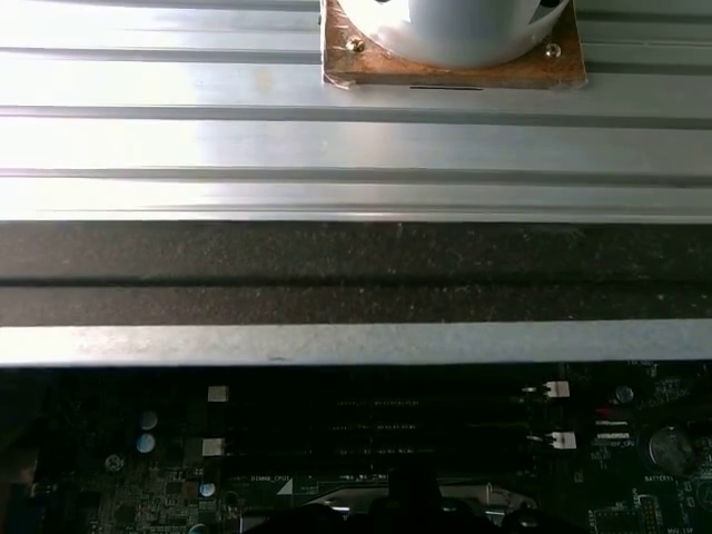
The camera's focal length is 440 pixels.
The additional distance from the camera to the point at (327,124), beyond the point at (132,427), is 7 cm.
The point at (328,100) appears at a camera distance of 26 cm.
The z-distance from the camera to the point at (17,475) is 16 cm.
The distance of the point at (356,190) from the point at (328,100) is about 6 cm.
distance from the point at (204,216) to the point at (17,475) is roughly 14 cm
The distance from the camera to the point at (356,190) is 25 cm.
